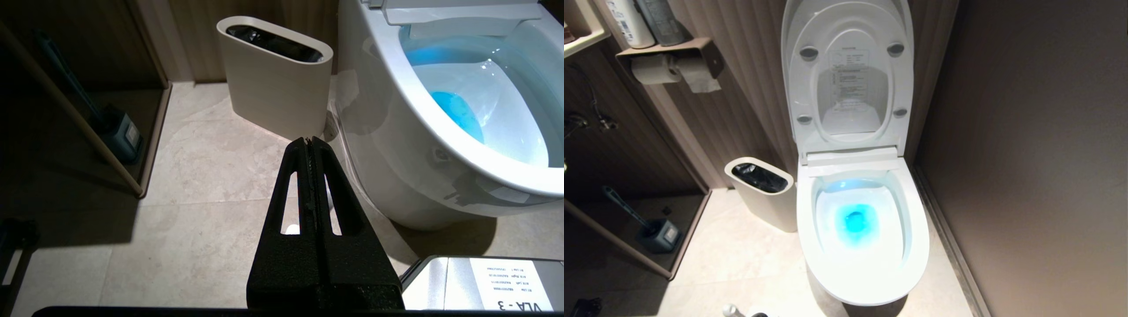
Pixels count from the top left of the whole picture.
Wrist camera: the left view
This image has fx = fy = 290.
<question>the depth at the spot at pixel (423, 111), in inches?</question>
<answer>17.4 inches</answer>
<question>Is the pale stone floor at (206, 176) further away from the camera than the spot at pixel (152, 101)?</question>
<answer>no</answer>
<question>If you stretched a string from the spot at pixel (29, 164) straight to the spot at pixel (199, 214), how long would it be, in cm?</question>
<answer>58.5 centimetres</answer>
